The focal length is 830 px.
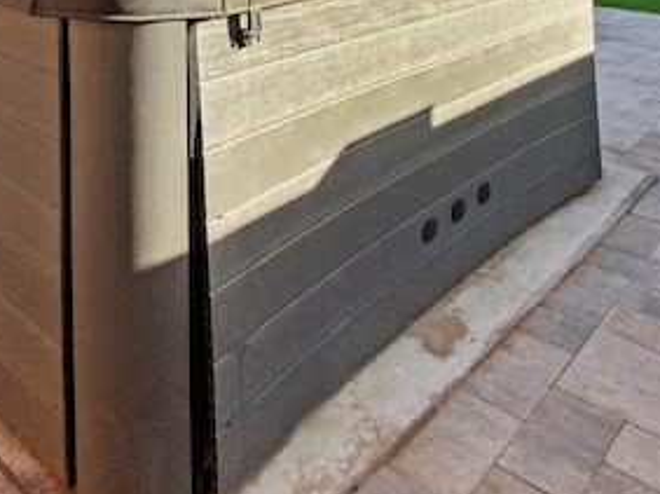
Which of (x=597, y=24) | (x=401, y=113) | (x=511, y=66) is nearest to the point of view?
(x=401, y=113)

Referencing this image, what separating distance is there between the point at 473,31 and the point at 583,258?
991 mm

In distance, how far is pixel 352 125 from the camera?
2.23m

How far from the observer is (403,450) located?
220 cm

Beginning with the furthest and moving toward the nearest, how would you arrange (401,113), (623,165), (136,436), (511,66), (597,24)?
1. (597,24)
2. (623,165)
3. (511,66)
4. (401,113)
5. (136,436)

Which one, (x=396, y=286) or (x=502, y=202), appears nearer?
(x=396, y=286)

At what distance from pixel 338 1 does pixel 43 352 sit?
44.2 inches

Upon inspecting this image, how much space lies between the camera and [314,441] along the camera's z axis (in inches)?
85.7

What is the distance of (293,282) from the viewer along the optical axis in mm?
2084

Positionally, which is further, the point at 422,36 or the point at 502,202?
the point at 502,202

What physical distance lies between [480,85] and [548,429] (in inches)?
46.7

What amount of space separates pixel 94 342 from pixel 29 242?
310 mm

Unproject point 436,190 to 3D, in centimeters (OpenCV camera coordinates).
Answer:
(33, -19, 271)

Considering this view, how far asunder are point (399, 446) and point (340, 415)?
0.17 meters

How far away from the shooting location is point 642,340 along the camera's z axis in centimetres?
276

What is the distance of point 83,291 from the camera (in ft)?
5.62

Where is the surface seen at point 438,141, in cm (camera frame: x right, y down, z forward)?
(34, -34, 268)

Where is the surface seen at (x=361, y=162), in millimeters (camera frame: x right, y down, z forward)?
(83, -235, 2297)

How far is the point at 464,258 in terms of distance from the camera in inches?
117

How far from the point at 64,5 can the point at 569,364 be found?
5.96ft

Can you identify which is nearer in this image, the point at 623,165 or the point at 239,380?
the point at 239,380

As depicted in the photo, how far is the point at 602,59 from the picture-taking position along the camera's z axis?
21.3ft

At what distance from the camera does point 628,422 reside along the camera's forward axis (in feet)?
7.75
